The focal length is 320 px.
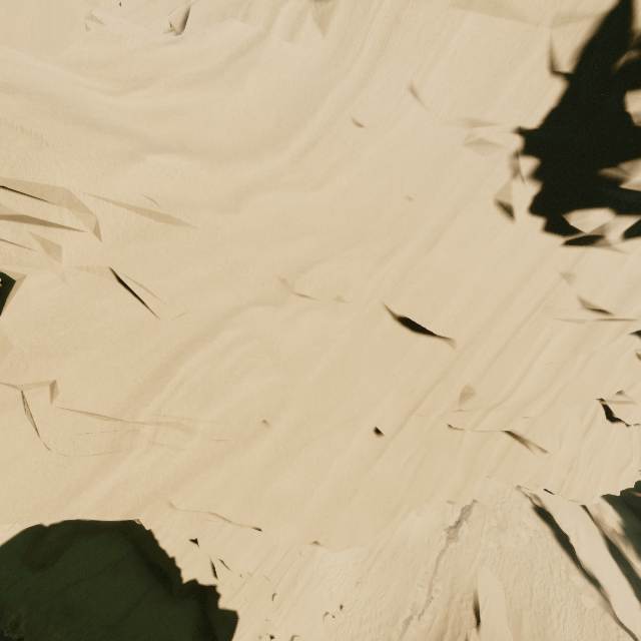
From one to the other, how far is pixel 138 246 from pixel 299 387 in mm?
3698

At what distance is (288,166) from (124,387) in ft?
16.8

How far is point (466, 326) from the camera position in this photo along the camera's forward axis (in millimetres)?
8094

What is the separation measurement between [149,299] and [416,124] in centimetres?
695

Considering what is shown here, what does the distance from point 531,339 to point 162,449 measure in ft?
29.8

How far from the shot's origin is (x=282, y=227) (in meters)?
6.40

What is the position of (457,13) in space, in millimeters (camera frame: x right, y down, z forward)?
(2834, -6364, 6645)

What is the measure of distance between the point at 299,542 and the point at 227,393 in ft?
11.5

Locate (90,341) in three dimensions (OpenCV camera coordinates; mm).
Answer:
(-3395, 303, 4734)

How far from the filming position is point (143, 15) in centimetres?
1176

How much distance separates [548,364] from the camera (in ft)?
28.0

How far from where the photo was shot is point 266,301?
5996 mm

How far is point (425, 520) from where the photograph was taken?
78.0 feet

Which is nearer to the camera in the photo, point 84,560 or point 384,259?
point 384,259

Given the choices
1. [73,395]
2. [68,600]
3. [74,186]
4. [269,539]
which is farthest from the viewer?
[68,600]

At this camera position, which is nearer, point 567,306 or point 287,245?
point 287,245

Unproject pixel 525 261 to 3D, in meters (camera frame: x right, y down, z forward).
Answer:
(5.30, -1.52, 8.30)

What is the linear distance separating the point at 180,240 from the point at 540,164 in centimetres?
844

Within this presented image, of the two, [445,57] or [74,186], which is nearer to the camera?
[74,186]

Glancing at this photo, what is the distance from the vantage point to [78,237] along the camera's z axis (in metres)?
4.75

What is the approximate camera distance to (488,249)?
27.2 ft

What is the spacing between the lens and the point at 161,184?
4.97 metres

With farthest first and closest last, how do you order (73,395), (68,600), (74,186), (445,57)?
(68,600) > (445,57) > (73,395) > (74,186)
